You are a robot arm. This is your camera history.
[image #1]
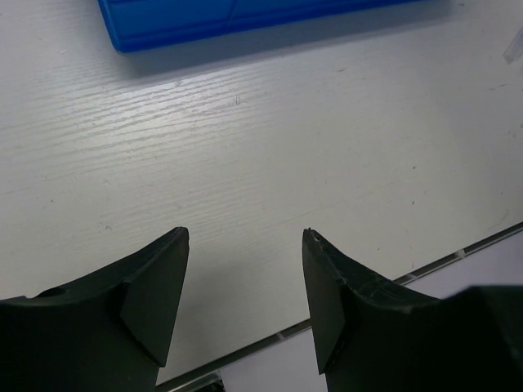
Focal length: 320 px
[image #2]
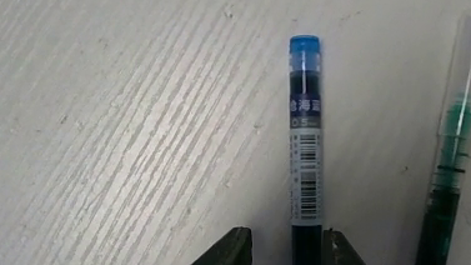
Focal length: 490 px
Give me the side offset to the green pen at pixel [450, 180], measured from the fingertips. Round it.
Right by 5 centimeters
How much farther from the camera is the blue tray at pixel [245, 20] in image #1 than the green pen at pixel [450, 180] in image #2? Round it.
9 centimeters
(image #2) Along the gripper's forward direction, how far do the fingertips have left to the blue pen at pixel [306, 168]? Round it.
Approx. 2 centimeters
